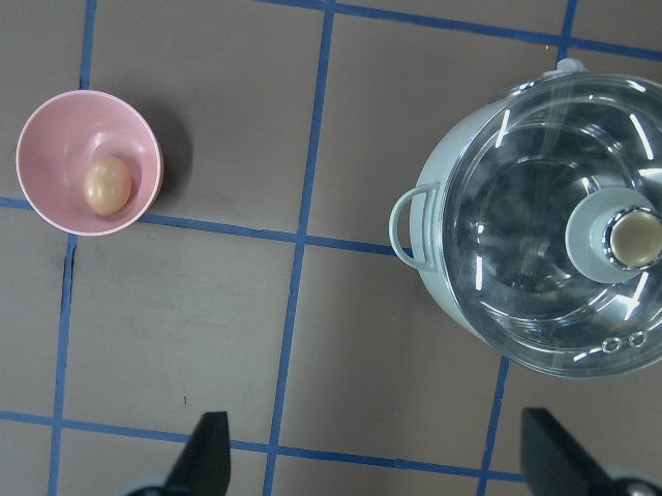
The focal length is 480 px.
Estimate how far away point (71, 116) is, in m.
0.46
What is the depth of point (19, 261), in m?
0.51
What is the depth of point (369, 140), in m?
0.50
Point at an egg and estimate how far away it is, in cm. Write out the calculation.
Position in the image: (107, 185)
Opposite edges: (107, 157), (107, 215)
Size in pixels = 215 - 157 = 58 px
Real size ≈ 5.8 cm
Distance = focal length * real size / size in pixels = 480 * 5.8 / 58 = 48.0 cm
